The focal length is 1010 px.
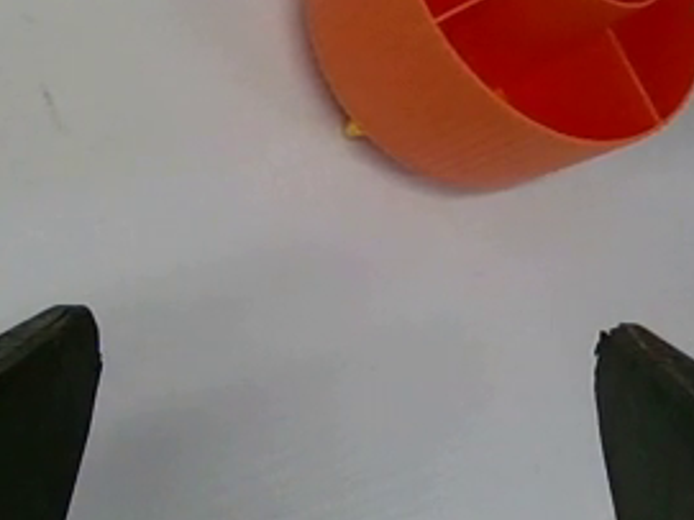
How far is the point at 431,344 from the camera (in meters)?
0.419

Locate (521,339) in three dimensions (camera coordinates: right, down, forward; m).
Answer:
(0.077, 0.035, 0.443)

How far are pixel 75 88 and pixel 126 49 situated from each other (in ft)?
0.084

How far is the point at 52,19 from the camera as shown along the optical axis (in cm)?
36.6

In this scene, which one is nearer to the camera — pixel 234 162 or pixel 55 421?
pixel 55 421

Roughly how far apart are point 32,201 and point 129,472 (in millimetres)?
100

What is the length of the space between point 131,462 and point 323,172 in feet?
0.447

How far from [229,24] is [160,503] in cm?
18.5

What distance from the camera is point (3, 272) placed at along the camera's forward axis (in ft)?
1.124

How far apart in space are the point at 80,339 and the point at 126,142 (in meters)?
0.231

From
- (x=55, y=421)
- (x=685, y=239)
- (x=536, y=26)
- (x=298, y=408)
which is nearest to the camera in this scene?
(x=55, y=421)

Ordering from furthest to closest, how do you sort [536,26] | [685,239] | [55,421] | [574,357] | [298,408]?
1. [685,239]
2. [574,357]
3. [298,408]
4. [536,26]
5. [55,421]

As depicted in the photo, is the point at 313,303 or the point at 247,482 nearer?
the point at 247,482

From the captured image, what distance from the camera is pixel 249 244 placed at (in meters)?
0.388

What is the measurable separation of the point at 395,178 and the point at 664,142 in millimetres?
166

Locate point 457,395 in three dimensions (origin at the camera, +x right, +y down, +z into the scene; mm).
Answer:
(46, 56, 421)

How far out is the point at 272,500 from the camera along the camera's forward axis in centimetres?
37.5

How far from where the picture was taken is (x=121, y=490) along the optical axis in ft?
1.145

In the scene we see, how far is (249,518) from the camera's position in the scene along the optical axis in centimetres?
36.9

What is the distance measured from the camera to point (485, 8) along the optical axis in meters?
0.366

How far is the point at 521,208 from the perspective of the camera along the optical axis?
455 millimetres

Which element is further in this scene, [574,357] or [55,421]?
[574,357]

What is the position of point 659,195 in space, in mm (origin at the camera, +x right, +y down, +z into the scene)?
(157, -32, 499)
